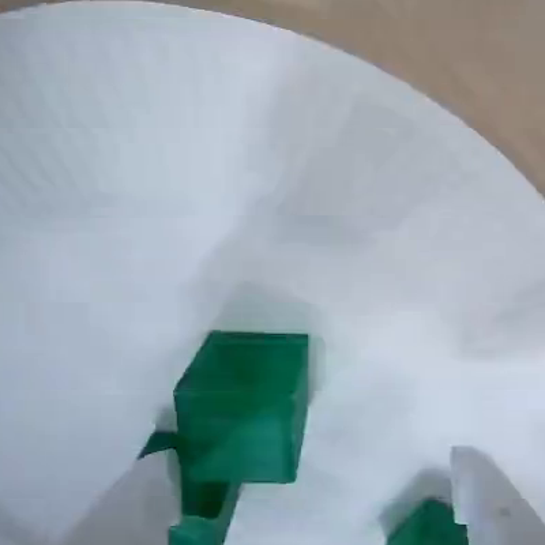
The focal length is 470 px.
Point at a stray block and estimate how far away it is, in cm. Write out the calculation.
Position in the image: (241, 395)
Endpoints: (240, 481), (243, 332)
Size in pixels = sqrt((243 - 240)**2 + (481 - 332)**2) = 149 px
Actual size ~ 3.3 cm
Depth = focal length * actual size / size in pixels = 470 * 3.3 / 149 = 10.4 cm
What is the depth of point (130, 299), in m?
0.109
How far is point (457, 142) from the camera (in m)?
0.093
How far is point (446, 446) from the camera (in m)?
0.127
